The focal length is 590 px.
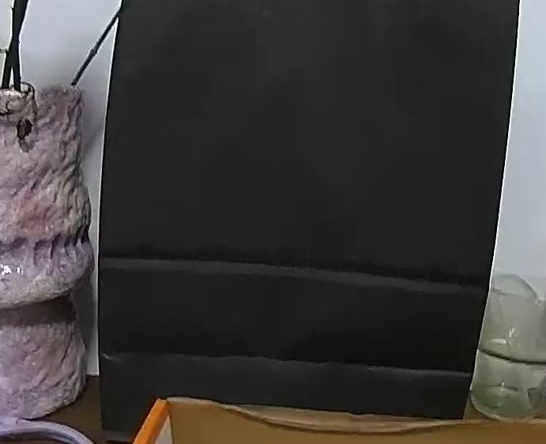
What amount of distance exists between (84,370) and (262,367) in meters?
0.163

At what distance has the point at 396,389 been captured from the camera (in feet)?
1.223

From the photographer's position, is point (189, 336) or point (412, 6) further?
point (189, 336)

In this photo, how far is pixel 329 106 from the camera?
356mm

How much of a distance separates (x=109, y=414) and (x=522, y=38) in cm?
42.6

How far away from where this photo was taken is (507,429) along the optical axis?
0.927ft

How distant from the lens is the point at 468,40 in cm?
33.9

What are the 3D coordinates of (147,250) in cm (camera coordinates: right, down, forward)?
(-7.8, 1.6, 36.5)

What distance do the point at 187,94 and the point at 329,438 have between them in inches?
8.55

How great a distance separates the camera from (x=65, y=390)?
0.414 m

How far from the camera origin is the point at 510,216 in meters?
0.470

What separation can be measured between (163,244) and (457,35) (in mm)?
221

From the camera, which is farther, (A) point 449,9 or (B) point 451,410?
(B) point 451,410

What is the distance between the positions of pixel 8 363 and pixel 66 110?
0.590 ft

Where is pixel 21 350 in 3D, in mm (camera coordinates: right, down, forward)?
(-181, 83, 389)

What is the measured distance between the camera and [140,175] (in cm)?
35.8

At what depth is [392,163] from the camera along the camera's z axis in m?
0.355

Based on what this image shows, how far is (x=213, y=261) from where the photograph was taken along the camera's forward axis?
1.203 feet

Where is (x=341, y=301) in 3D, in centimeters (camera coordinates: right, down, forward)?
(4.3, 5.0, 36.8)

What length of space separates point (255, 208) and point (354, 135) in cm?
7.5
